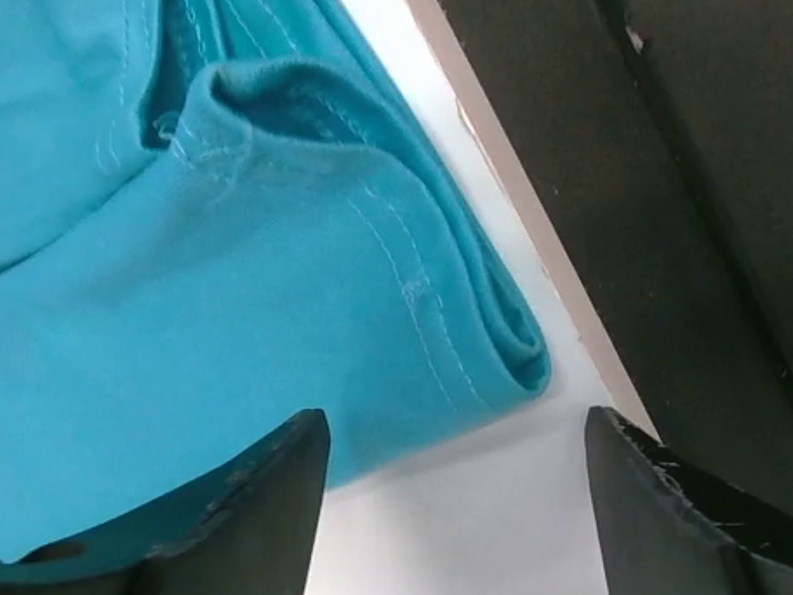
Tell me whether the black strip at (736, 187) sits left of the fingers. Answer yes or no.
No.

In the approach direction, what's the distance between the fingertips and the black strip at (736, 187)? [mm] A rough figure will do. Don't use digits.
Twenty-four millimetres.

